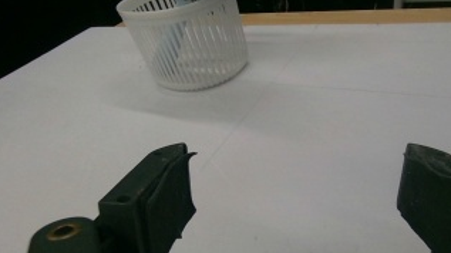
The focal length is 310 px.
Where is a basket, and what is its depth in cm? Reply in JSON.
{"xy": [185, 39], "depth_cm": 31.0}
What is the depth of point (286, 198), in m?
0.22
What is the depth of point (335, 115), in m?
0.28
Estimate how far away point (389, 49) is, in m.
0.34
